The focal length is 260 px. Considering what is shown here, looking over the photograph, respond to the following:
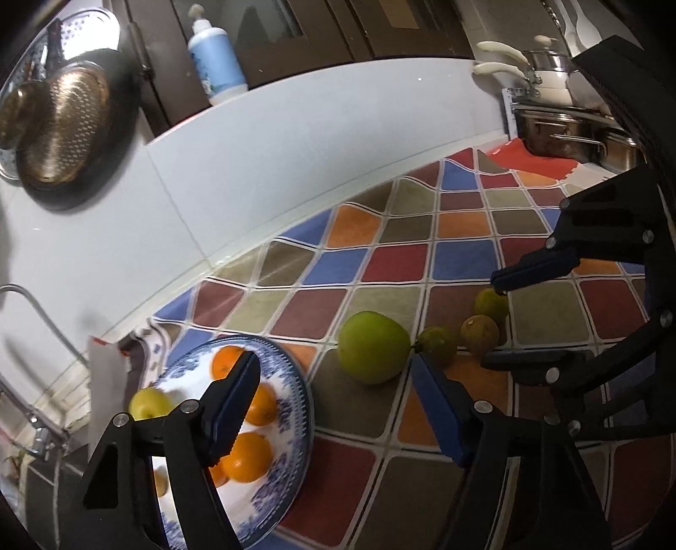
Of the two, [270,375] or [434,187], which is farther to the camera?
[434,187]

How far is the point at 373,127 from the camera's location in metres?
0.35

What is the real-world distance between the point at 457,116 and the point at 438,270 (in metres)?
0.39

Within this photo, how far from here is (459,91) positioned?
0.38m

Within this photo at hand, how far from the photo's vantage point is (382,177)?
0.38 meters

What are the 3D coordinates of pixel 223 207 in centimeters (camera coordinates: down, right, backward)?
(-10.7, -15.0, -31.5)

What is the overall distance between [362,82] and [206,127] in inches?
9.40

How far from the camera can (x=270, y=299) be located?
0.999 feet

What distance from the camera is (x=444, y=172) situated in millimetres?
387

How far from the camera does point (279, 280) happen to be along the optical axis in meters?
0.33

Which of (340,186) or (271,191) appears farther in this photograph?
(340,186)

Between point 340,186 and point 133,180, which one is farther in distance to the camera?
point 340,186

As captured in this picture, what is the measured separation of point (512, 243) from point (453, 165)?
235mm

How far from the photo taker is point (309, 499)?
11.9 cm

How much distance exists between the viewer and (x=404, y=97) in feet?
1.13

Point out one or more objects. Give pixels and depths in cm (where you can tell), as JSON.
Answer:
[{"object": "white backsplash", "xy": [295, 139], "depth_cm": 31.4}, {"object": "blue-white pump bottle", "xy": [216, 63]}]

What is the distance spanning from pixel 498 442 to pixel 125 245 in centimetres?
41.0

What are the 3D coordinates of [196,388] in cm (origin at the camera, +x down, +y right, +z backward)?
(10.1, -13.9, -22.0)
